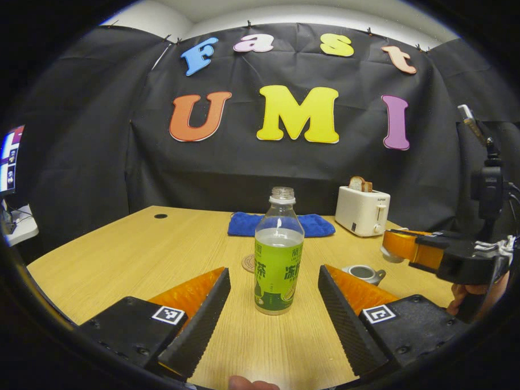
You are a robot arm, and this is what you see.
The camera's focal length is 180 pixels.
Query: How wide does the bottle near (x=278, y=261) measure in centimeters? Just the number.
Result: 4.9
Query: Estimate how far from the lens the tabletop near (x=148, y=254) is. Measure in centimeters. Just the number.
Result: 31.4
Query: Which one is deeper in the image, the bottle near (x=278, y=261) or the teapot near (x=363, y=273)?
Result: teapot
